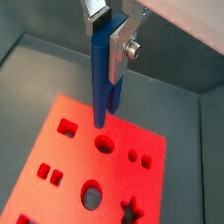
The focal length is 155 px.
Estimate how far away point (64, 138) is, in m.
0.288
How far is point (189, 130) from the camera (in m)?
0.358
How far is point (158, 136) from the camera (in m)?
0.296
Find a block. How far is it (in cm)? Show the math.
Position in the image: (85, 169)
Edge pixels: (28, 159), (163, 169)
Size in pixels = √((163 − 28)² + (169 − 159)²) = 135 px
Physical size ≈ 24.0 cm
Depth = focal length × physical size / size in pixels = 155 × 24.0 / 135 = 27.6 cm
